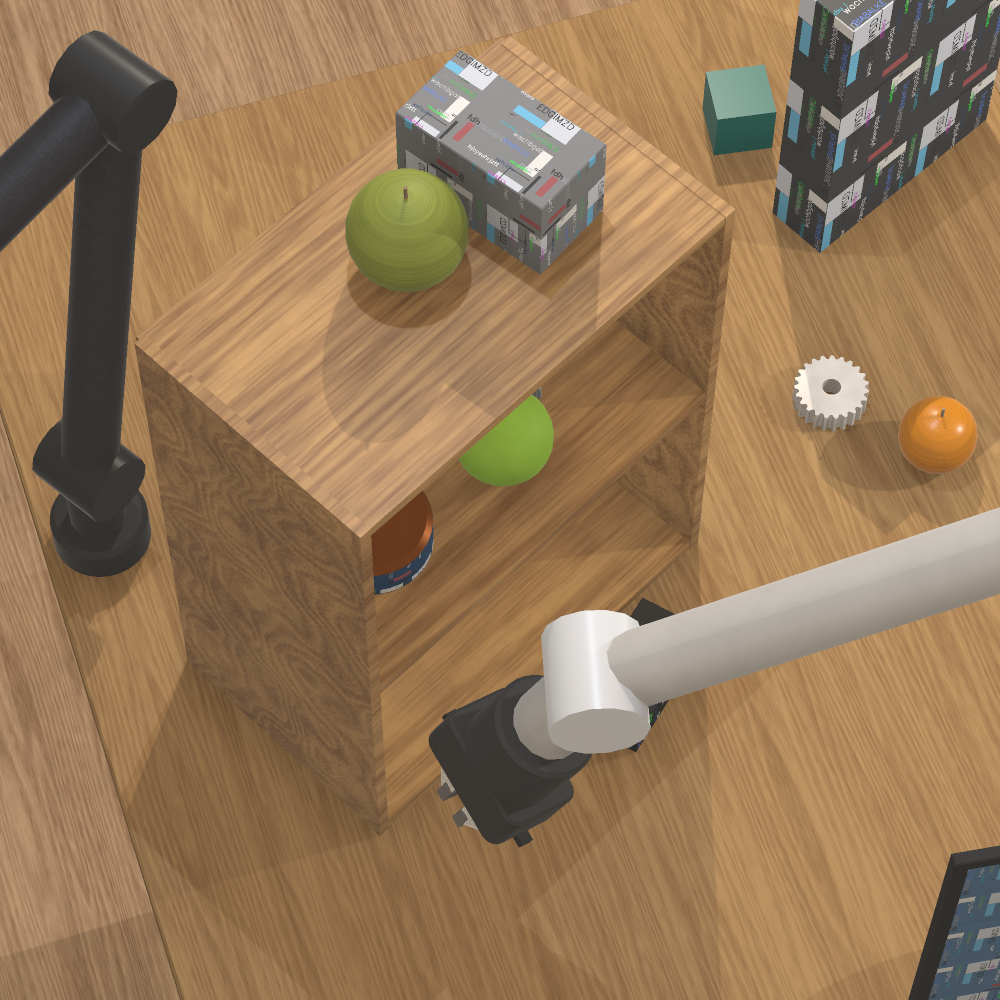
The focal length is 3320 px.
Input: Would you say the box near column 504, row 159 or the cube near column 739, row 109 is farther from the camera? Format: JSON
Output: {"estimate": "cube"}
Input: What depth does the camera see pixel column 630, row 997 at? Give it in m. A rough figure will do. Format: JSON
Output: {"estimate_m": 2.3}
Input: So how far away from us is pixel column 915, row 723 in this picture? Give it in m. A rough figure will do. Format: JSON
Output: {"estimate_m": 2.4}
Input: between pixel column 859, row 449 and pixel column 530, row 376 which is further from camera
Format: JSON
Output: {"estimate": "pixel column 859, row 449"}
